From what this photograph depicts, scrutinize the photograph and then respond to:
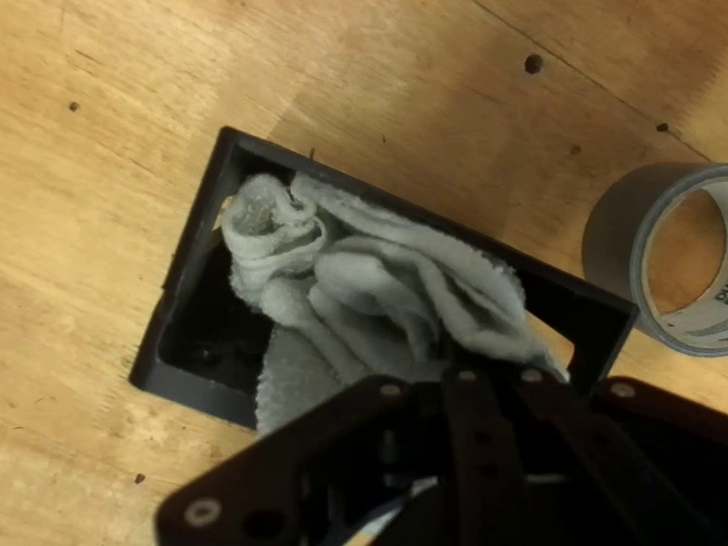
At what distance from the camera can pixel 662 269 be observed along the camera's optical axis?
0.311 meters

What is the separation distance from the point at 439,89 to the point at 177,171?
0.449 ft

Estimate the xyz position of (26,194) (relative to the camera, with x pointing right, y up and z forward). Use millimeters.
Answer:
(-165, 38, 274)

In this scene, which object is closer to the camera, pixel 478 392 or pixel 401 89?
pixel 478 392

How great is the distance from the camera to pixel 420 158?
0.286 metres

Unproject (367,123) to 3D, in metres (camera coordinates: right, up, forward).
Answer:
(0.002, 0.075, 0.280)

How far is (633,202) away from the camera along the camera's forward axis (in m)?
0.268

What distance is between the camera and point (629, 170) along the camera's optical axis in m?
0.297

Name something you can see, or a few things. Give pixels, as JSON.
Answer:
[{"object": "pale gray terry towel", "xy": [371, 288]}]

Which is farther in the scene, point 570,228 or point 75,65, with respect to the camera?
point 570,228

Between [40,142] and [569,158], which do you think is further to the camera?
[569,158]

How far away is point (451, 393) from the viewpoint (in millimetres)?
119

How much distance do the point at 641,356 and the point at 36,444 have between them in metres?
0.340

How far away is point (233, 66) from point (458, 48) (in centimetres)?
11.1

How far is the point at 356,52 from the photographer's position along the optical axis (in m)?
0.273

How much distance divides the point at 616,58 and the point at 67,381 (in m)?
0.331

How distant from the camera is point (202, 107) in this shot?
272 mm

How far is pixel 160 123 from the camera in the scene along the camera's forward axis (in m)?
0.272
